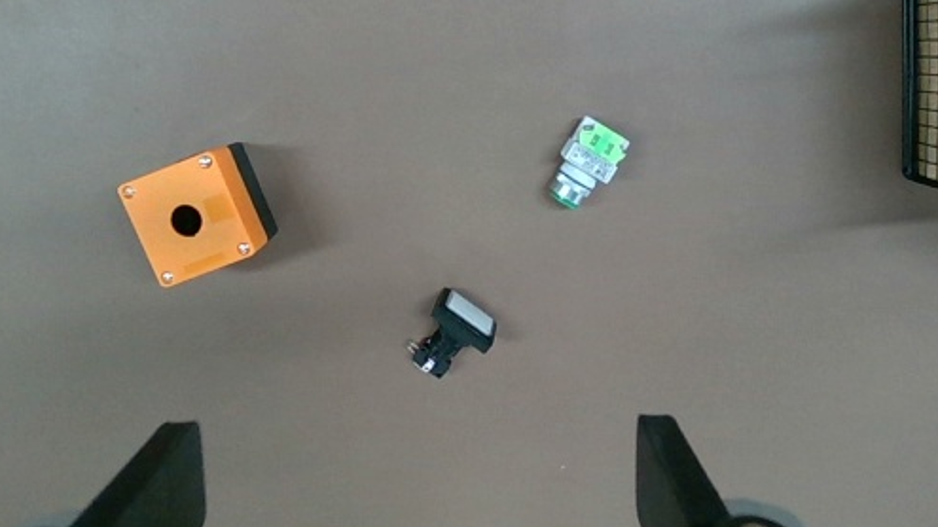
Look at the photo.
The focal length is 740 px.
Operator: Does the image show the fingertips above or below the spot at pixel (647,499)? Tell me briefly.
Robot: In the image, the fingertips are above the spot at pixel (647,499).
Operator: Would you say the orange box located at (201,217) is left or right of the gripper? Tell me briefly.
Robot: Looks like left.
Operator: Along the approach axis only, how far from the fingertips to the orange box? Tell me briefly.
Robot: 34.2 centimeters ahead.
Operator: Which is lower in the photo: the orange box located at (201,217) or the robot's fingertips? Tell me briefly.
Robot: In the photo, the robot's fingertips appear lower than the orange box located at (201,217).
